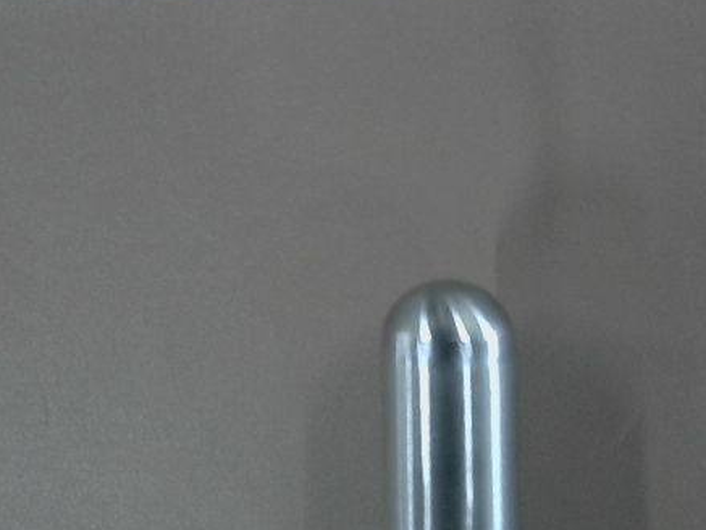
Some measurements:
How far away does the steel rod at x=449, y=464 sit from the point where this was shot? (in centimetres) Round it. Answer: 15 centimetres
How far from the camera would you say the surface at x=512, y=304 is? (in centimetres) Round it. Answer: 16 centimetres
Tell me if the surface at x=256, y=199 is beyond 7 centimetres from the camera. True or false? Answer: True
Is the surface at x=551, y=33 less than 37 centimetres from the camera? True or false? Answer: True
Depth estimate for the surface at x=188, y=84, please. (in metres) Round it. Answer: 0.17 metres
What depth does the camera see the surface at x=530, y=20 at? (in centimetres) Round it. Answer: 15 centimetres
